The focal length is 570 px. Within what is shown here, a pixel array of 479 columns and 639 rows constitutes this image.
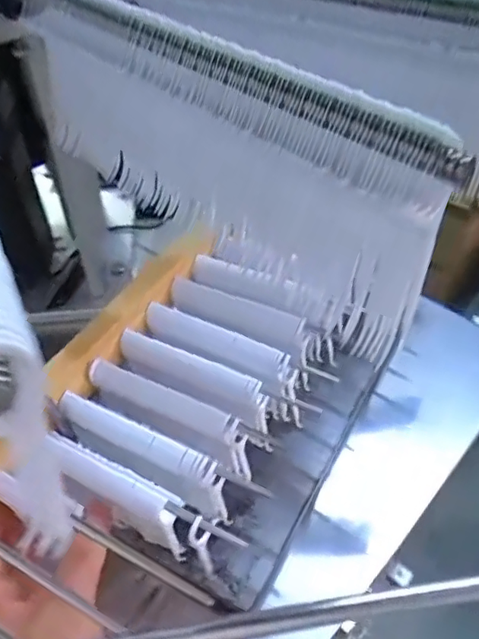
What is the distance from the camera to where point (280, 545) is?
0.370 metres

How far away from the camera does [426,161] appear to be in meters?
0.138

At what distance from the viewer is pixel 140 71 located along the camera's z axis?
20.2 centimetres

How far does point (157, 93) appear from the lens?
0.651ft

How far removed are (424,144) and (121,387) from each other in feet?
0.810

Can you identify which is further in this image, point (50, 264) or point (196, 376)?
point (50, 264)

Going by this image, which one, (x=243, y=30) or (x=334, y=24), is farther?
(x=243, y=30)

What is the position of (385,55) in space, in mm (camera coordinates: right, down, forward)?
(59, -106, 233)

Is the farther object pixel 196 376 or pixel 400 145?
pixel 196 376

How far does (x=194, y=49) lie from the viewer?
0.184m

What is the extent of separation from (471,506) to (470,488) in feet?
0.138

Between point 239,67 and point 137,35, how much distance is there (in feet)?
0.173

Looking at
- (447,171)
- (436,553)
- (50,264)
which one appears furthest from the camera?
(436,553)

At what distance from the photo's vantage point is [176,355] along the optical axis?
0.348 meters

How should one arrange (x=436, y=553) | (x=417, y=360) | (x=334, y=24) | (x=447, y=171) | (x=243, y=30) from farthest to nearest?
1. (x=436, y=553)
2. (x=417, y=360)
3. (x=243, y=30)
4. (x=334, y=24)
5. (x=447, y=171)

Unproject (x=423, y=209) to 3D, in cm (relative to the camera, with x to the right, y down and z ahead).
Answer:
(4.7, -2.8, 14.7)

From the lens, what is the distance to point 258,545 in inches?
14.69

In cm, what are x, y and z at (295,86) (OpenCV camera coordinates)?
(1.5, -6.4, 15.9)

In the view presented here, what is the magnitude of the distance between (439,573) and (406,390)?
3.555 ft

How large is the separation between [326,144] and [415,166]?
2.7 cm

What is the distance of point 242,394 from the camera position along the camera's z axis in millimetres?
332

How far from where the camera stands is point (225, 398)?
34.0 centimetres
